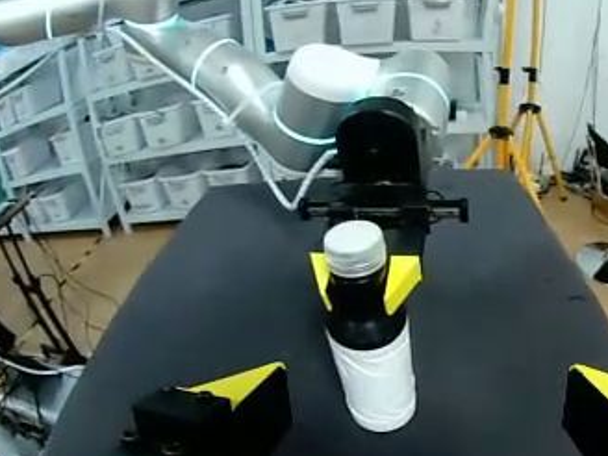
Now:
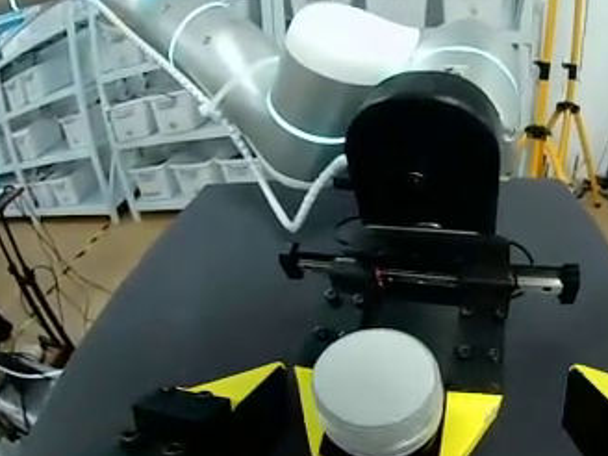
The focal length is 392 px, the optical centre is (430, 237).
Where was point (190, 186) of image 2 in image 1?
[178, 197]
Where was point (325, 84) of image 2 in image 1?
[316, 102]
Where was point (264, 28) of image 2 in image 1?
[245, 46]
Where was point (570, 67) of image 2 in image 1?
[530, 71]
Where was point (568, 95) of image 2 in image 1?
[529, 97]
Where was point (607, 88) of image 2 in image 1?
[567, 88]
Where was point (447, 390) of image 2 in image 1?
[392, 254]
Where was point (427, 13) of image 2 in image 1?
[394, 29]
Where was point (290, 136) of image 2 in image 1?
[292, 139]
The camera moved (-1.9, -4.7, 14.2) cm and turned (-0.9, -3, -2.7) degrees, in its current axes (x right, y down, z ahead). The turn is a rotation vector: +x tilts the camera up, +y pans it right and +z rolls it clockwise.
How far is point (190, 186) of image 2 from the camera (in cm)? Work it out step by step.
In image 1: (178, 197)
Lens distortion: too large to triangulate
Depth ~ 179.6 cm
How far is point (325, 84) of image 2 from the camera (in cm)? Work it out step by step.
In image 1: (316, 102)
Lens distortion: too large to triangulate
Depth ~ 28.3 cm
